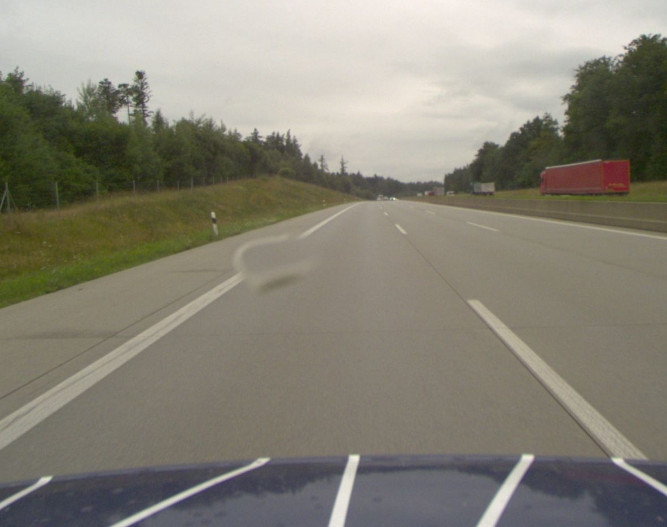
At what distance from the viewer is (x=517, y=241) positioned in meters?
16.0

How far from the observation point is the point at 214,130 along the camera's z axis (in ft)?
257

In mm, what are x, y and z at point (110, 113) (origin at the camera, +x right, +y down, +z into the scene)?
(-24278, -16607, 55949)

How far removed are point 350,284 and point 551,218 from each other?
20.6 metres

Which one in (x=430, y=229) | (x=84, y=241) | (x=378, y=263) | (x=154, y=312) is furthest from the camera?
(x=430, y=229)

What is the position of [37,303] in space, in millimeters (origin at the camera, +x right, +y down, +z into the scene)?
(-4852, 609, 8877)

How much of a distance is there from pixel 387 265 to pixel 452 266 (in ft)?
4.87

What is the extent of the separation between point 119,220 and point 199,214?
9.40 m

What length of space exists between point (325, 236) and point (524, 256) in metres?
9.14

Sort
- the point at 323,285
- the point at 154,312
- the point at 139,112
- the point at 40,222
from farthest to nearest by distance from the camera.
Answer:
the point at 139,112 → the point at 40,222 → the point at 323,285 → the point at 154,312

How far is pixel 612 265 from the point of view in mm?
10588

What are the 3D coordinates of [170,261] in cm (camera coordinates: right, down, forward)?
(-429, -12, 1402)

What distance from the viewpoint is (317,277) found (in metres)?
10.5

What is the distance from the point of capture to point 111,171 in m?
50.3

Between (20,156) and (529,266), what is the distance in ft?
100

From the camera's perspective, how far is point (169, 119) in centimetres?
7745

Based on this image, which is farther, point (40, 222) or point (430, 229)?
point (430, 229)

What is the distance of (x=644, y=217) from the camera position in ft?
58.5

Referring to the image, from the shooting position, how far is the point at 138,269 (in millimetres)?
12548

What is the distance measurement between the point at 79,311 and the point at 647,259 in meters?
11.4

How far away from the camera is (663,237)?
605 inches

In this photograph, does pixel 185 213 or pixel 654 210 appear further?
pixel 185 213

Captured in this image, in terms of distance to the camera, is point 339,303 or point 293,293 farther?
point 293,293
